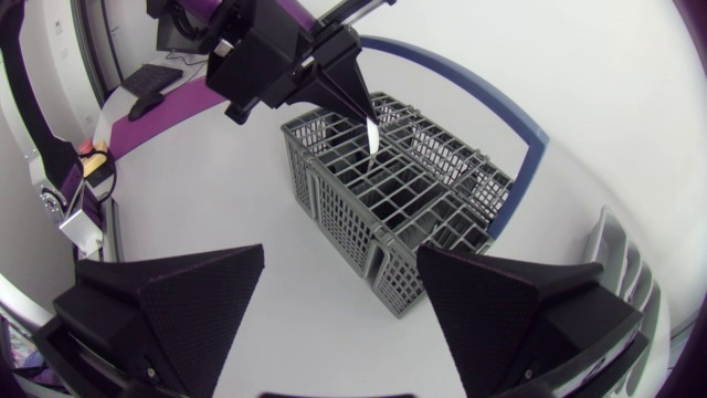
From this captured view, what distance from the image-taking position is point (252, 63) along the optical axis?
0.335ft

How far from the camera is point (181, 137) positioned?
0.44 m

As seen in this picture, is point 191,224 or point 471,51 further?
point 471,51

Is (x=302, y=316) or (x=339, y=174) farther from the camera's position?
(x=302, y=316)

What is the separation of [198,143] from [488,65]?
29.35 inches

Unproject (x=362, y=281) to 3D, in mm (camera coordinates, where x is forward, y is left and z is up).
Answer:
(266, -22, -106)

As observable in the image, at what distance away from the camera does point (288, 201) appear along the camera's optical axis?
33.9 centimetres

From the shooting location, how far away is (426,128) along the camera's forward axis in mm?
263

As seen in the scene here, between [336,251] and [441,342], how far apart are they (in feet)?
0.53

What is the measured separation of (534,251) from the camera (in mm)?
286

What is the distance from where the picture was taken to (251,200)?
338mm

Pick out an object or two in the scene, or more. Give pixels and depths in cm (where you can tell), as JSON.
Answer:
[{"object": "basket", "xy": [409, 210], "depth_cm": 19.3}, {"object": "pale drawer organizer", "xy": [619, 260]}]

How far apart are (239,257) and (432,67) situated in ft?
0.54

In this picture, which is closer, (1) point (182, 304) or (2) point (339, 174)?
(1) point (182, 304)

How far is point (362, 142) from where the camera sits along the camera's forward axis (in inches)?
9.52

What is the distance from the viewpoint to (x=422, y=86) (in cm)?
61.4

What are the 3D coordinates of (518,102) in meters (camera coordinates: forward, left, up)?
(0.541, -0.482, 0.231)

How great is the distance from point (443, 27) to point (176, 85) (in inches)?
33.33
